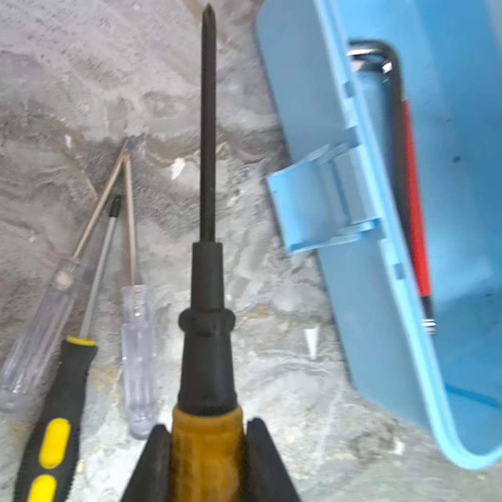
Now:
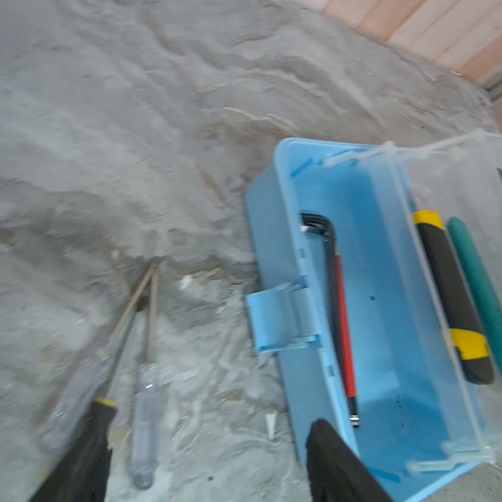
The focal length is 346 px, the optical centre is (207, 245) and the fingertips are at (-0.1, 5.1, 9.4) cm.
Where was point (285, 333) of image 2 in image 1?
[326, 222]
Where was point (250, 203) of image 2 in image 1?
[263, 37]
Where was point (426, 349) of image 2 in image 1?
out of view
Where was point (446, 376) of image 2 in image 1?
out of view
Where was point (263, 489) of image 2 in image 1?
[304, 418]
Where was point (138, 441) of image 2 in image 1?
[131, 382]
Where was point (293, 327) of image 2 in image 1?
[339, 212]
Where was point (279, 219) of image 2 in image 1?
[313, 51]
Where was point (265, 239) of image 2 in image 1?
[291, 90]
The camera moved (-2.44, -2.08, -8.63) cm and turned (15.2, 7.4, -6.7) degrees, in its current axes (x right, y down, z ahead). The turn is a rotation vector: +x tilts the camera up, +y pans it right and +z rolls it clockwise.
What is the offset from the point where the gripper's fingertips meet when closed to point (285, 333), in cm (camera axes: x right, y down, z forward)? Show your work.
Match in image 1: (326, 222)
Lens distortion: small
With the camera's turn undone = (326, 222) rotated by (-15.2, -7.4, 6.7) degrees = (276, 325)
Disparity in x = 276 − 285 = -9 px, too small to triangulate
Depth by eye ≈ 27.9 cm
Right of the camera ≈ 6.3 cm
Down from the camera ≈ 6.6 cm
From the fingertips = (right, down, depth) − fingertips = (6.3, 6.6, 27.9) − (-0.1, 5.1, 9.4) = (6.4, 1.5, 18.5) cm
If I closed now, would that point be between the fingertips? no
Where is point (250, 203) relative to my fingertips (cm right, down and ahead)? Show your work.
Match in image 1: (263, 37)
Lens distortion: small, but non-square pixels can throw off triangulation
Depth by eye ≈ 33.1 cm
Right of the camera ≈ 4.1 cm
Down from the camera ≈ -3.8 cm
From the fingertips = (right, down, depth) − fingertips = (4.1, -3.8, 33.1) − (-0.1, 5.1, 9.4) = (4.2, -8.9, 23.7) cm
If I closed now, would that point be between the fingertips? no
